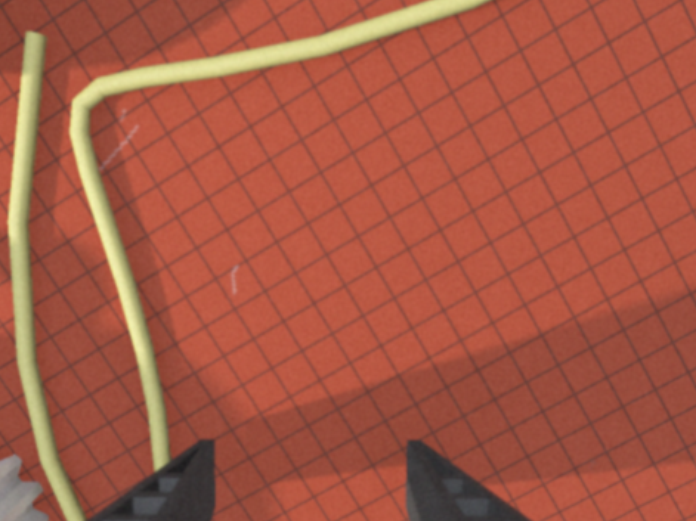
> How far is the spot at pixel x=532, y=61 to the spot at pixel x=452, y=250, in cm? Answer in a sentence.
The vector from the spot at pixel x=532, y=61 to the spot at pixel x=452, y=250 has a length of 4.3cm.
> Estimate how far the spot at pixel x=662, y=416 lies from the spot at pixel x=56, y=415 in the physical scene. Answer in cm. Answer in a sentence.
The direct distance between the spot at pixel x=56, y=415 and the spot at pixel x=662, y=416 works out to 14.1cm.
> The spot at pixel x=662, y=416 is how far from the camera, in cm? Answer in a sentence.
Looking through the camera, the spot at pixel x=662, y=416 is about 13.6cm away.
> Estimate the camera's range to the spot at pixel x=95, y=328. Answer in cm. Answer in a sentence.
The spot at pixel x=95, y=328 has a depth from the camera of 12.9cm.
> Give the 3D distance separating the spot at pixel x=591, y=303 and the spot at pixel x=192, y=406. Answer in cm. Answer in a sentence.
As the crow flies, the spot at pixel x=591, y=303 to the spot at pixel x=192, y=406 is 9.4cm.
